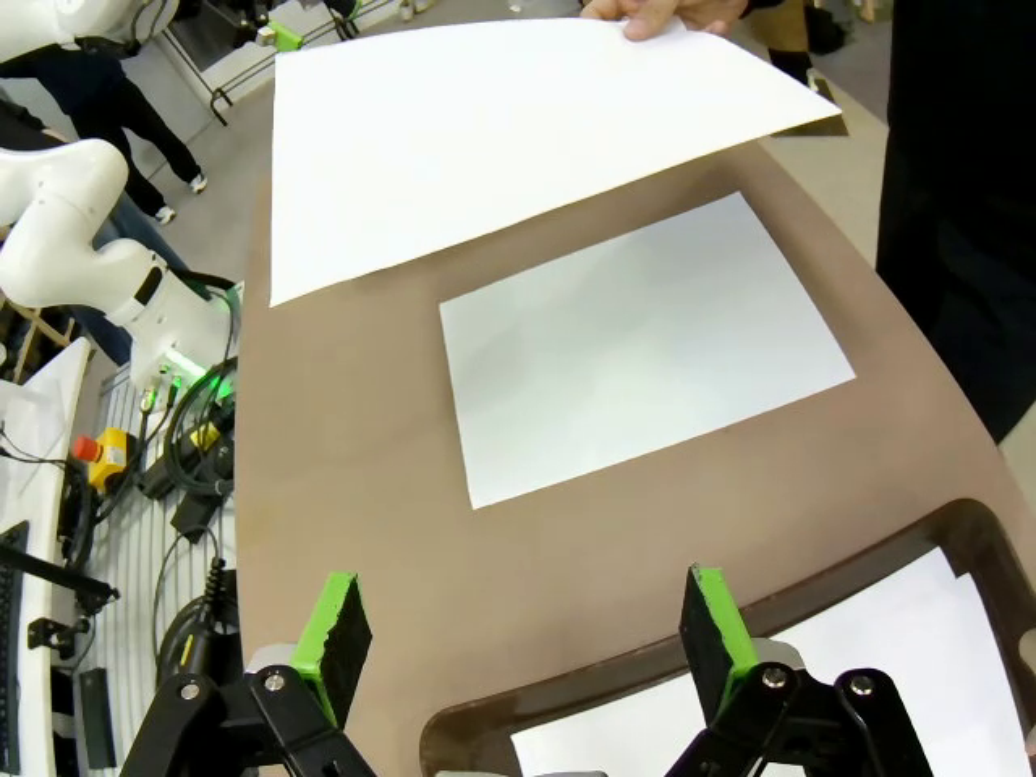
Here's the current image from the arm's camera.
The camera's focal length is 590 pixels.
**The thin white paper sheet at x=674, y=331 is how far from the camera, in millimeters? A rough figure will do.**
443 millimeters.

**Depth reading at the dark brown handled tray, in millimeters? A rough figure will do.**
333 millimeters.

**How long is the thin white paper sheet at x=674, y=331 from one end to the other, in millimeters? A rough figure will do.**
296 millimeters.

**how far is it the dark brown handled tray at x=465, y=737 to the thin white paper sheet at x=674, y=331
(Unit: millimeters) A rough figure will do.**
330 millimeters.

